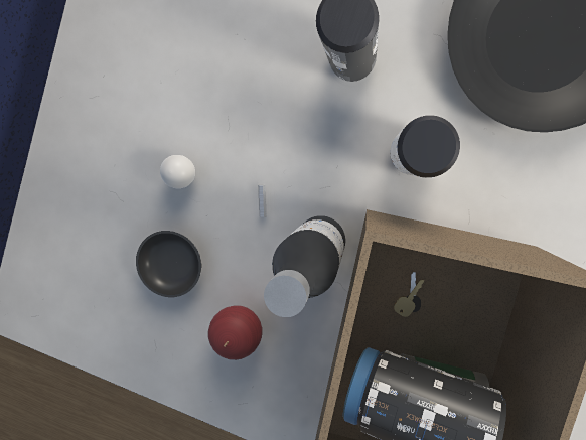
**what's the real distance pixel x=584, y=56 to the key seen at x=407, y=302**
around 329 mm

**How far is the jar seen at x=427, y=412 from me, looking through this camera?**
around 376 mm

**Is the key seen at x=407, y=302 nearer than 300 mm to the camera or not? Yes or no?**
no

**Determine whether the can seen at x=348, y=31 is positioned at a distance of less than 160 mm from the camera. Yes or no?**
no

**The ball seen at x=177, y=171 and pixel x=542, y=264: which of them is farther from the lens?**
the ball seen at x=177, y=171

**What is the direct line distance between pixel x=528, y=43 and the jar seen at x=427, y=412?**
around 394 mm

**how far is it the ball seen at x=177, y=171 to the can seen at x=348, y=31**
around 249 mm

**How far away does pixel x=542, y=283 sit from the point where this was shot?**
around 431 mm

